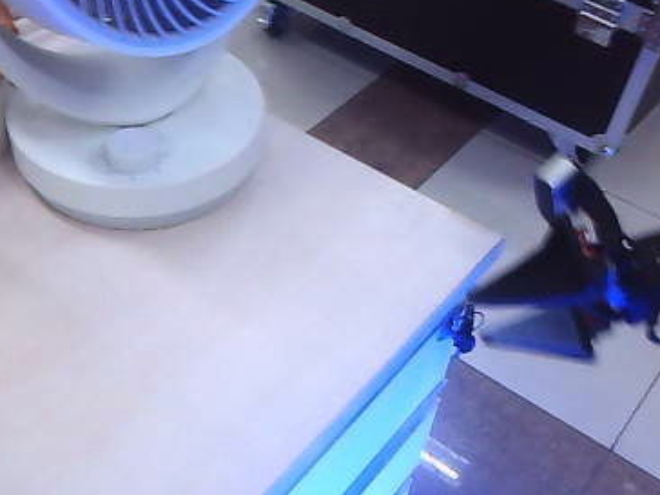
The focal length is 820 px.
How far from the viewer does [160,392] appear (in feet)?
1.735

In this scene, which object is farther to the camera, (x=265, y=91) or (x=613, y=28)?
(x=265, y=91)

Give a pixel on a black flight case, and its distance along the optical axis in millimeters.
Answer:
(517, 0), 1765 millimeters

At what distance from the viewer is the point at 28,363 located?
0.534m

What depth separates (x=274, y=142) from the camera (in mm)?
720

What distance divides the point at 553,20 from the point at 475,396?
781 millimetres

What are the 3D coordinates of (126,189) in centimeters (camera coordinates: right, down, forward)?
(-14.9, -4.3, 59.5)

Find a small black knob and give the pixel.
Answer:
(457, 325)

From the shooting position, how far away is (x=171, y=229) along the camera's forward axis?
0.634 meters

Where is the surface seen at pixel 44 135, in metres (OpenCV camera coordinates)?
(-0.216, -0.086, 0.618)

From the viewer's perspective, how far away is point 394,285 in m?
0.615

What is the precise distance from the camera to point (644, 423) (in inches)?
59.08

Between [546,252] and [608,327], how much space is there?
0.224 feet

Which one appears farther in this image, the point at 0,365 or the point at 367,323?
the point at 367,323

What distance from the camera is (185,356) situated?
1.809 ft

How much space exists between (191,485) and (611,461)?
1.130m

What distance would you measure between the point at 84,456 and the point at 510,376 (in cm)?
117.0

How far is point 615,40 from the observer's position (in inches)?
66.39

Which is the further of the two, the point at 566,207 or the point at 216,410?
the point at 566,207
